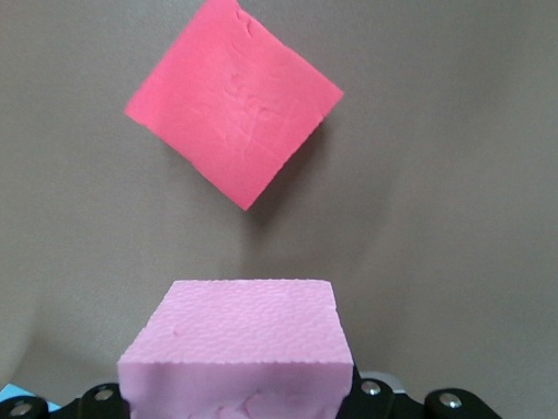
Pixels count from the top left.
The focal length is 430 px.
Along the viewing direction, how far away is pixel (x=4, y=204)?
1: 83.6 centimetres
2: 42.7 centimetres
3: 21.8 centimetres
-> 3
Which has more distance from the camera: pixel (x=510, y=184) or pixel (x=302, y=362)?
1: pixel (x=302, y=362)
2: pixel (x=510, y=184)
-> 2
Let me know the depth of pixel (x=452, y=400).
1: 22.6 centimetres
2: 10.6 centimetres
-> 2
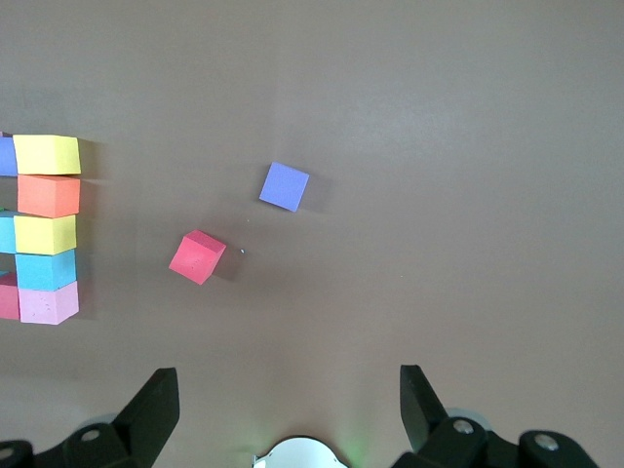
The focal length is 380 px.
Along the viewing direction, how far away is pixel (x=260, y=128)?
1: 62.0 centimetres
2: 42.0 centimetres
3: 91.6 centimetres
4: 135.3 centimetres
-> 1
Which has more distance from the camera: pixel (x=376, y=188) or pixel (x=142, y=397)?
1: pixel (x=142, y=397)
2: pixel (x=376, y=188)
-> 2
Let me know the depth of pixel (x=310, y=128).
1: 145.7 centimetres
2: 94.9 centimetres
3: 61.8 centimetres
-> 3
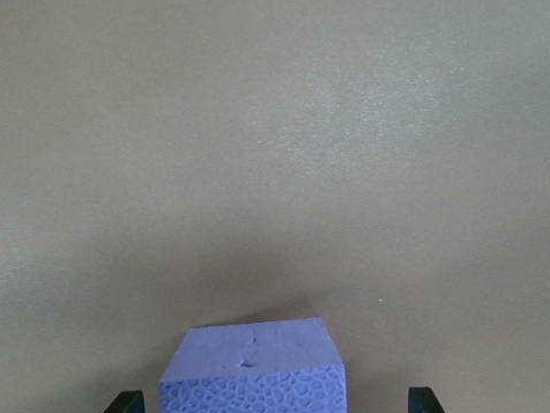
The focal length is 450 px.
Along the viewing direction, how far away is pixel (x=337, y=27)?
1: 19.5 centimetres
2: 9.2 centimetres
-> 1
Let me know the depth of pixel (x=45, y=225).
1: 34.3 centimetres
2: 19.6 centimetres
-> 2
